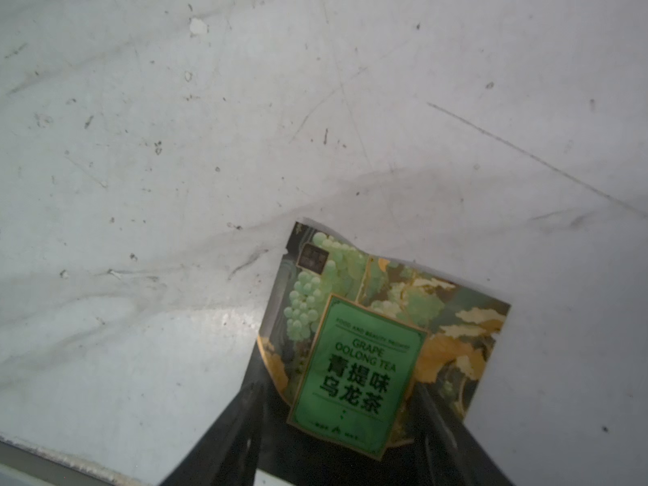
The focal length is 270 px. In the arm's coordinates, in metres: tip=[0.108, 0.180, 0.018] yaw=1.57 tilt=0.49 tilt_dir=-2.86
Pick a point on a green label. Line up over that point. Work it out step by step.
Green label: pixel (365, 346)
Where the gripper would land: (339, 398)
Error right in the image ≈ 0.009 m
Error up in the image ≈ 0.017 m
Image right, in the arm's axes = (cos(yaw), sin(yaw)) = (cos(1.57), sin(1.57)) = (0.001, 1.000)
Image up, in the arm's axes = (-sin(yaw), cos(yaw)) = (-1.000, 0.001)
Move = error right * image right + error up * image up = 0.009 * (0.001, 1.000) + 0.017 * (-1.000, 0.001) = (-0.017, 0.009) m
New position = tip + move = (0.108, 0.180) + (-0.017, 0.009) = (0.091, 0.189) m
Length of the move = sqrt((-0.017)^2 + 0.009^2) = 0.019 m
Lined up to begin with (within 0.02 m)? 0.019 < 0.02, so yes
